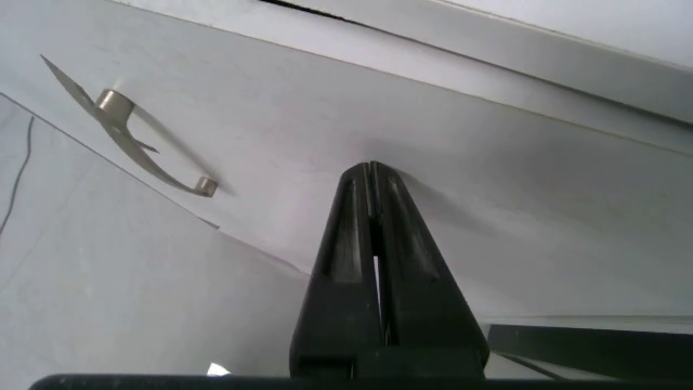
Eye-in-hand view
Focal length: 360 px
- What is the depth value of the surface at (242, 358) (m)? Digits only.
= 0.88
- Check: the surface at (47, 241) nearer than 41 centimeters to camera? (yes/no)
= no
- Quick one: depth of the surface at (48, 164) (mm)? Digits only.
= 1083
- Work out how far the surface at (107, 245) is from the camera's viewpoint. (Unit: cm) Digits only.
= 99
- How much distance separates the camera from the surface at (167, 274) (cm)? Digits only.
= 95
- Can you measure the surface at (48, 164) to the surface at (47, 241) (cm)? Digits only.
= 25
